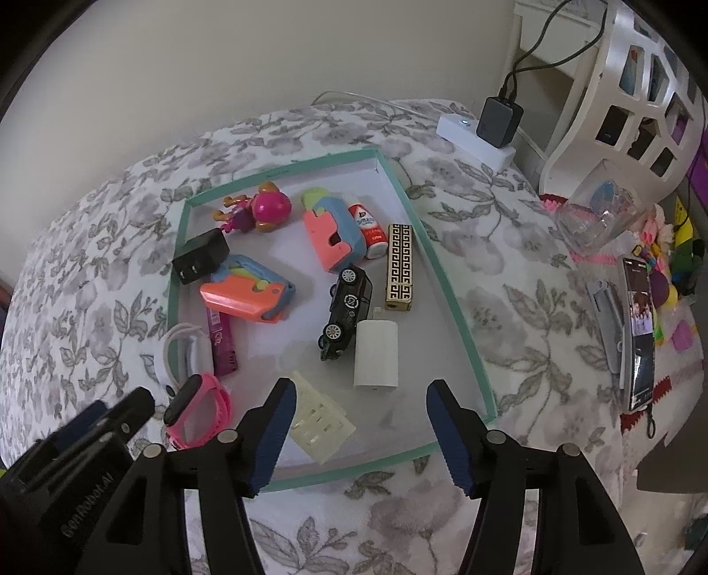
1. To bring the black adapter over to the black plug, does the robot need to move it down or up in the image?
Down
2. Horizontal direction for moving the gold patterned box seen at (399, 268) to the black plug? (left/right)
Left
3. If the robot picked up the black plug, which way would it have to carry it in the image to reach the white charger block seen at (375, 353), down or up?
Down
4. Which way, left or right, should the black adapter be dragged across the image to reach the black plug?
Left
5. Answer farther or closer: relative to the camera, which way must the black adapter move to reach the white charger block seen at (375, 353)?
Closer
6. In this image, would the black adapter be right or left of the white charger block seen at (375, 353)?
Right
